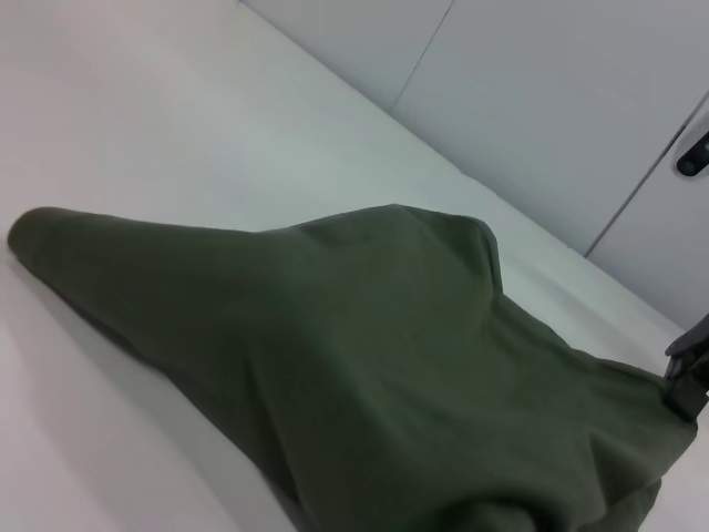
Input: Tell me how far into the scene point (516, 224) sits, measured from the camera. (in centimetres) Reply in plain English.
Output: Point (516, 224) lies at roughly 85.4 cm from the camera.
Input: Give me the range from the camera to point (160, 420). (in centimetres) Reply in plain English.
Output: In this image, the depth of point (160, 420) is roughly 23.5 cm.
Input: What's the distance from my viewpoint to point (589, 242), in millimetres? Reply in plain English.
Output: The range from the camera to point (589, 242) is 914 mm.
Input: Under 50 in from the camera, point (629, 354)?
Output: Yes
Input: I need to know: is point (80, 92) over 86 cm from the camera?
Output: No
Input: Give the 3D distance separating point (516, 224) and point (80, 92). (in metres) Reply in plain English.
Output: The straight-line distance between point (516, 224) and point (80, 92) is 0.560 m.
